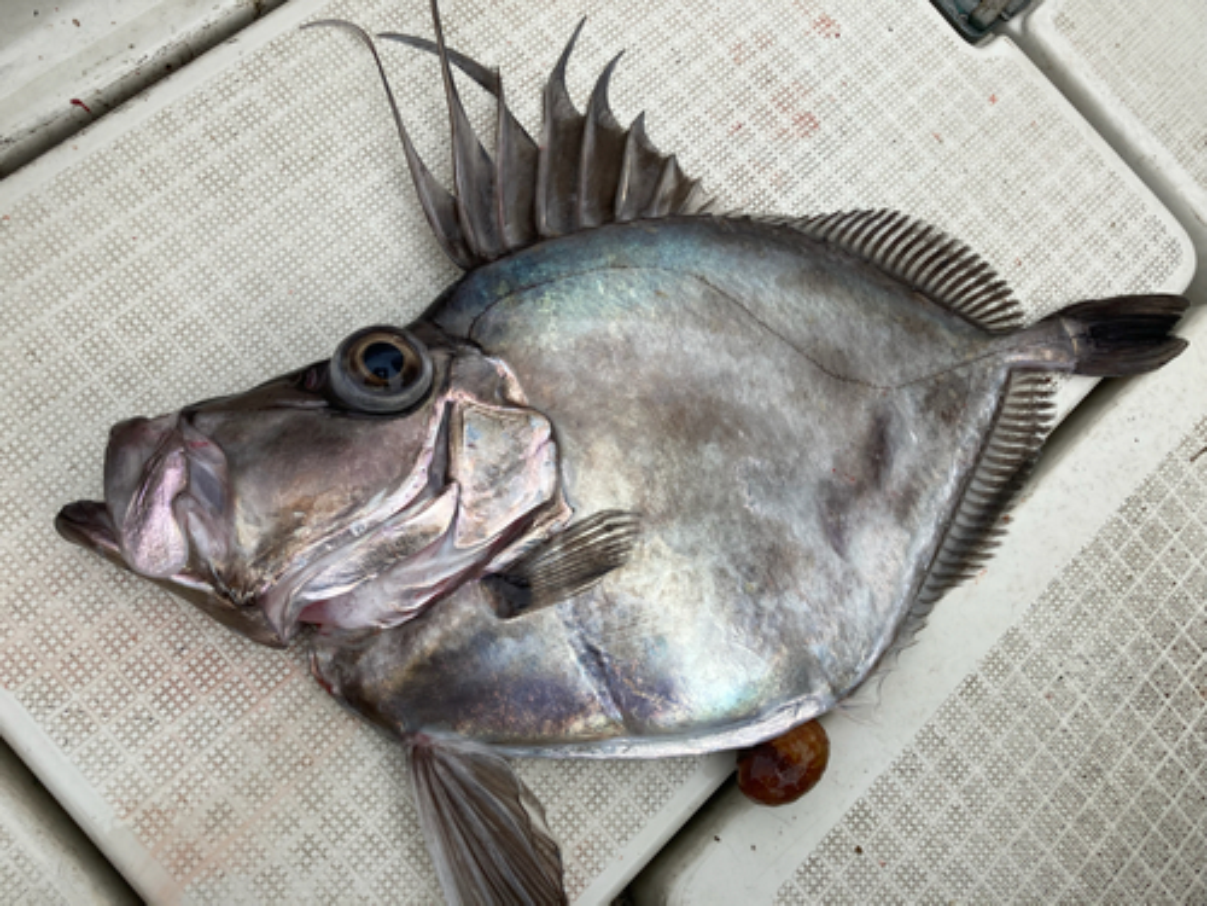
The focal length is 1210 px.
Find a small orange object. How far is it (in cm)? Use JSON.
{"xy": [785, 764], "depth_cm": 47.3}
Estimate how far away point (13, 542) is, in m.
0.45
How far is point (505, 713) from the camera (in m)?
0.43
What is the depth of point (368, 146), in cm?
51.1
